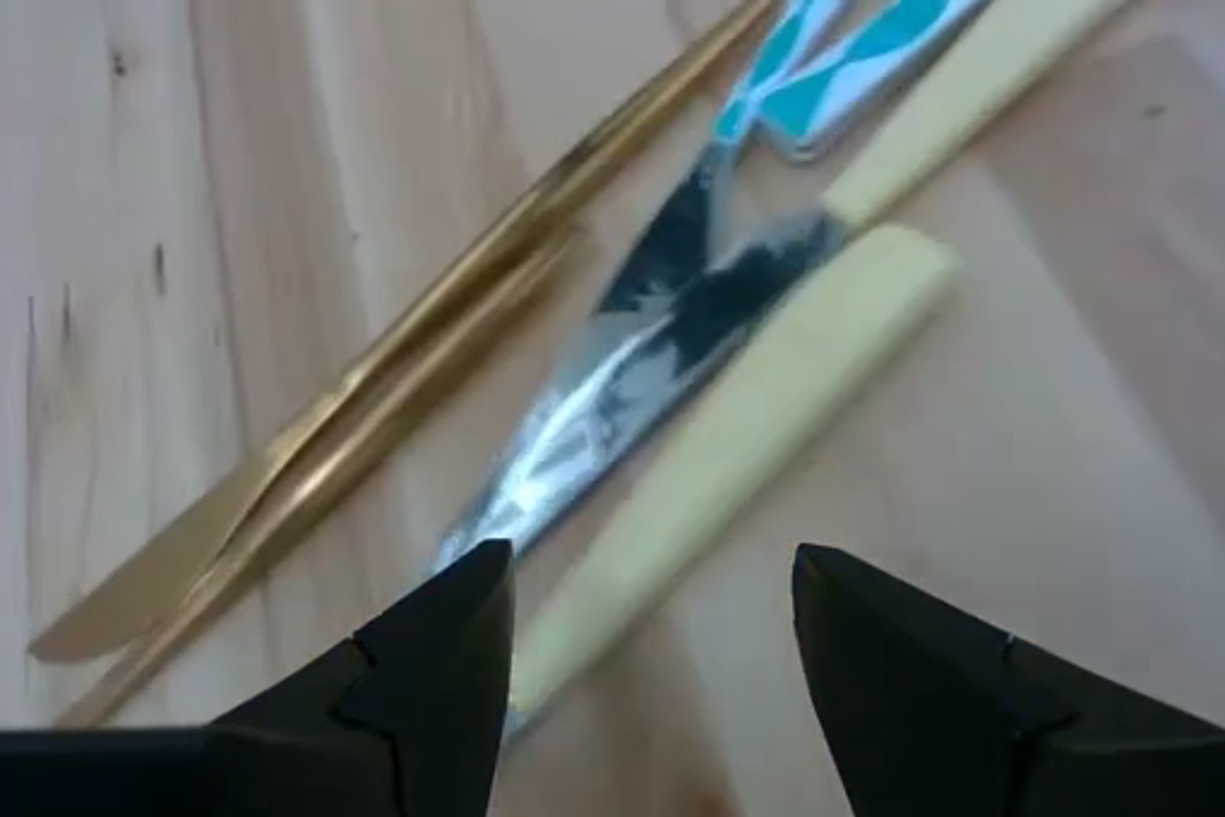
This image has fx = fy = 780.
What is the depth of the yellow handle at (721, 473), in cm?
13.0
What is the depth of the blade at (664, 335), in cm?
14.9
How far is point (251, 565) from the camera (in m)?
0.153
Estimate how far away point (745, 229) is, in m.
0.153
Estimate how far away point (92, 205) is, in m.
0.202
